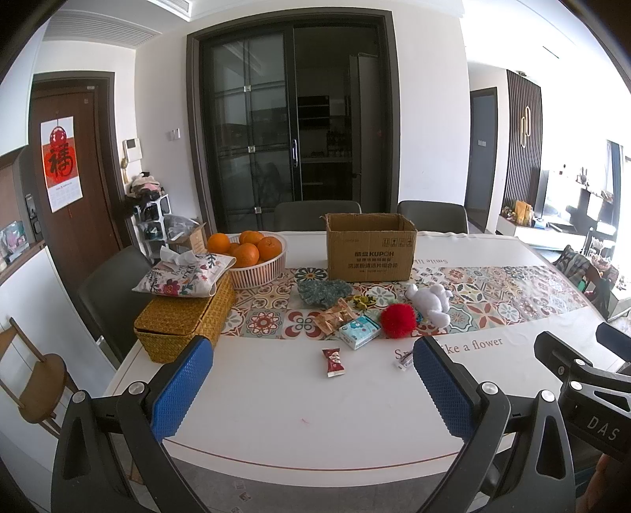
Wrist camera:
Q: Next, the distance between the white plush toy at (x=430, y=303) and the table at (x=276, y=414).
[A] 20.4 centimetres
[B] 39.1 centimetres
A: [B]
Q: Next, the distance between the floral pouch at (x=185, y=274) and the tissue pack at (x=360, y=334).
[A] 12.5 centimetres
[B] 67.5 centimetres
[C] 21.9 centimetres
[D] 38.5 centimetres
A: [D]
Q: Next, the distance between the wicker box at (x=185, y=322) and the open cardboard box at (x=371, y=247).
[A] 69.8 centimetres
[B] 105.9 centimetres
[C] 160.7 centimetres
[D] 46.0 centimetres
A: [D]
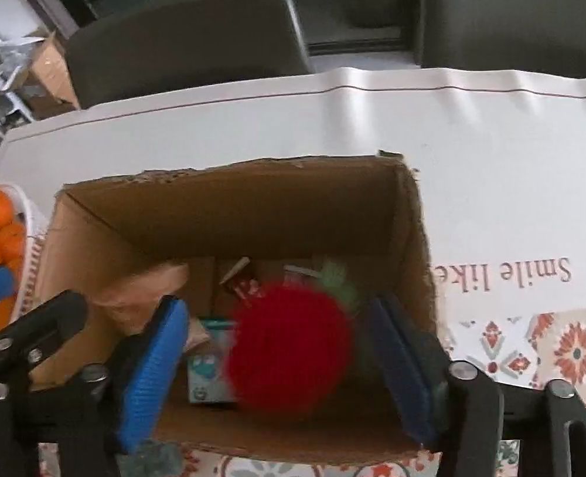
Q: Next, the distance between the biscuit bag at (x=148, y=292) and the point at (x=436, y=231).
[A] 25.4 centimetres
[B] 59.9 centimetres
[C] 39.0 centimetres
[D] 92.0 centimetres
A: [A]
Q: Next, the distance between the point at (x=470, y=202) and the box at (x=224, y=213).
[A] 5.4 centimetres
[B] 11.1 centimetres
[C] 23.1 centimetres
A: [C]
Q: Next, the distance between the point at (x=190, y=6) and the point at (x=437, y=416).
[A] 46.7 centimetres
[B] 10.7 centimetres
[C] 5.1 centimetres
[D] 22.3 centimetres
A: [A]
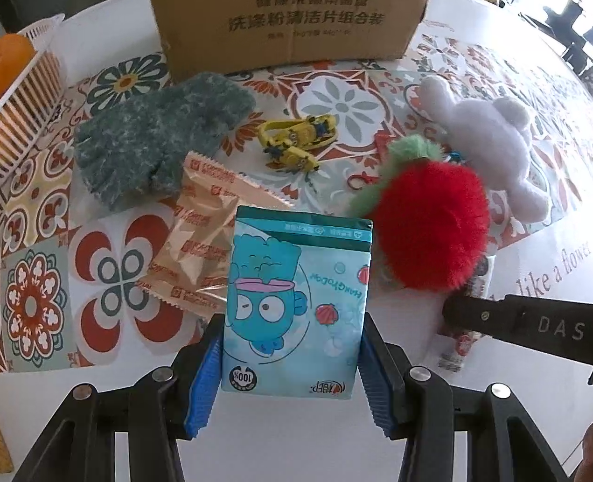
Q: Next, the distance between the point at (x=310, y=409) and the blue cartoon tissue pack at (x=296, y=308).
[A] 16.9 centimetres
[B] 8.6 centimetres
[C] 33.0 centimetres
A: [B]
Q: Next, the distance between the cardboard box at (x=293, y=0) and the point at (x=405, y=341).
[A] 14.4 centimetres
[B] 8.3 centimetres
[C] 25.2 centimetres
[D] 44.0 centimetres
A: [C]
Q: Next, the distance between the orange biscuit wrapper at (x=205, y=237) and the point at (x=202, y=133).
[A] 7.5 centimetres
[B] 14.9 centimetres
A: [A]
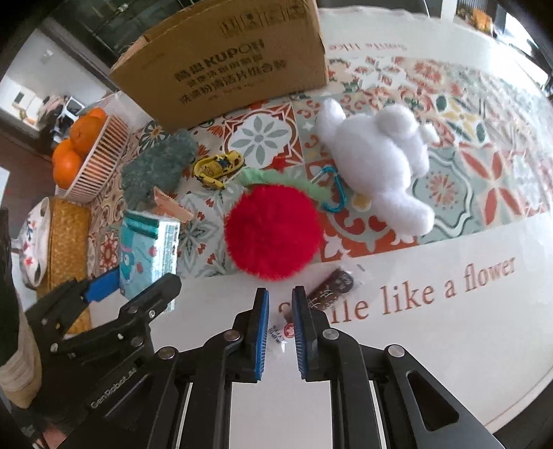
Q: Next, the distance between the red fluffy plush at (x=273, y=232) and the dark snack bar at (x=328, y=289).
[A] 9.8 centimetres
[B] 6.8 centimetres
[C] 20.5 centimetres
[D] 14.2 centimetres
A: [B]
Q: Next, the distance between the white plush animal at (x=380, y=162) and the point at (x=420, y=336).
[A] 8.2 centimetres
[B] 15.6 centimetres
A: [B]
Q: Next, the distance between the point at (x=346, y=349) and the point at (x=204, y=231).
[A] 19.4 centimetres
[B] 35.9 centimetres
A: [A]
